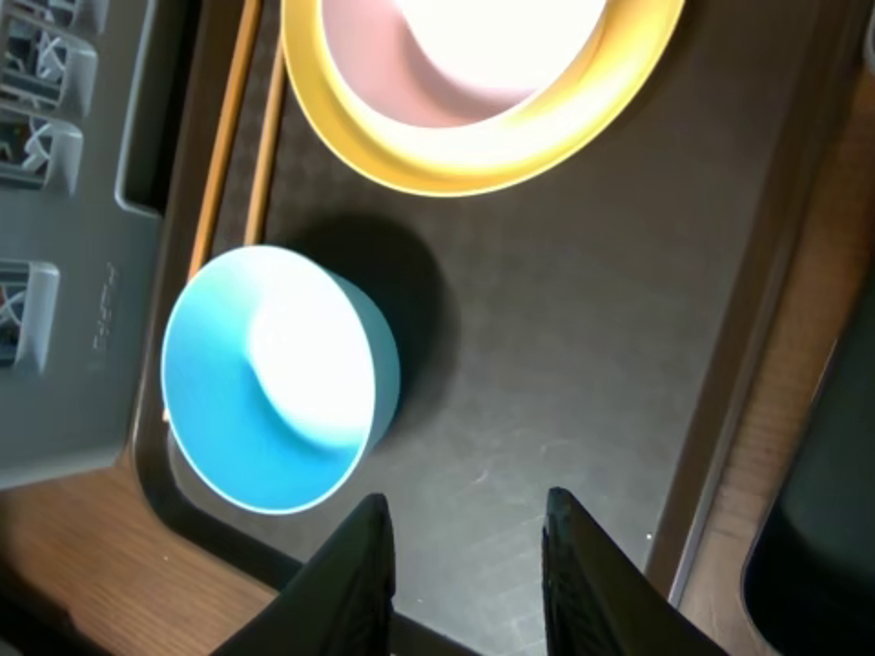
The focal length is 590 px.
Report fingertip-to-dish rack seen at (20,99) range.
11.6 in
How far is the fingertip position from the yellow-green plate seen at (471,161)?
8.0 in
